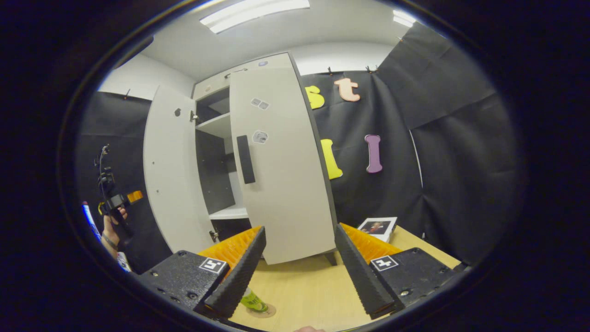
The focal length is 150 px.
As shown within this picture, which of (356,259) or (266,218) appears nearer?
(356,259)

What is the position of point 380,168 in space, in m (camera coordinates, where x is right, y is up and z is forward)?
(0.576, 0.012, 0.900)

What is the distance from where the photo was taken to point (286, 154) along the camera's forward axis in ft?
1.506

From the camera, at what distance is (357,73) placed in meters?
0.940

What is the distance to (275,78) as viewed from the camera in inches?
18.26

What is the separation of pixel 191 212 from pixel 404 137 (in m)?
1.311

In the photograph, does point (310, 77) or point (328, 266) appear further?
point (310, 77)

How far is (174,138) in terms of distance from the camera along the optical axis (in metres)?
0.417

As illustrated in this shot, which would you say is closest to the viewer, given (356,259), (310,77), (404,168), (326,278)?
(356,259)

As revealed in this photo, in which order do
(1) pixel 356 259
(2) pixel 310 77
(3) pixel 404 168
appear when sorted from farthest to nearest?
(2) pixel 310 77, (3) pixel 404 168, (1) pixel 356 259

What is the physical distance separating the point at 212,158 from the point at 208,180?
0.140 m

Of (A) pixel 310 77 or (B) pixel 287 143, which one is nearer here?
(B) pixel 287 143

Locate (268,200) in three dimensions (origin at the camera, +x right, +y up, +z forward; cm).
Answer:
(-8.7, -11.0, 44.7)

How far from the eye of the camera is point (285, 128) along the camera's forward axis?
0.461 m

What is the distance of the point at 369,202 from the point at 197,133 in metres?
1.146

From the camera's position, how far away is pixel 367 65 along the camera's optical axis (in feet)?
3.016

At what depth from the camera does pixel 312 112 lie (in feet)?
1.540

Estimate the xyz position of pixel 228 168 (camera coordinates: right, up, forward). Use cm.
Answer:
(-40.0, 0.4, 81.8)

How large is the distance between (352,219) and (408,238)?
1.513 ft

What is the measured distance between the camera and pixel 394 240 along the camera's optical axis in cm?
59.7

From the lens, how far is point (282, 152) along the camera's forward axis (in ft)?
1.503

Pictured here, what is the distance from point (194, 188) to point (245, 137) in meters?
0.338

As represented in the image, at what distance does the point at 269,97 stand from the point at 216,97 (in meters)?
0.347
